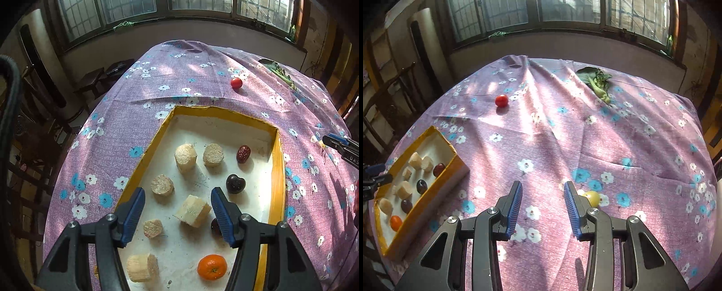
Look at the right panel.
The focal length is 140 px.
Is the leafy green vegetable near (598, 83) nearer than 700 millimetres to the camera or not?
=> Yes
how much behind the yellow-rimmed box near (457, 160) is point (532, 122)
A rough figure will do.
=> 72 millimetres
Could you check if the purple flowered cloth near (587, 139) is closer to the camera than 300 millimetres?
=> Yes
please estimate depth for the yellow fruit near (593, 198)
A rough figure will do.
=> 148 millimetres
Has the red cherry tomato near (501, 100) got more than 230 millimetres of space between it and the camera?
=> Yes
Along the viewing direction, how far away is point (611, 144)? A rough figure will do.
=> 206 millimetres
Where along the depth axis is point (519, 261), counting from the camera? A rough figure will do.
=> 124 millimetres
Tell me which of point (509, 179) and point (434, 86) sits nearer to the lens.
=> Point (509, 179)
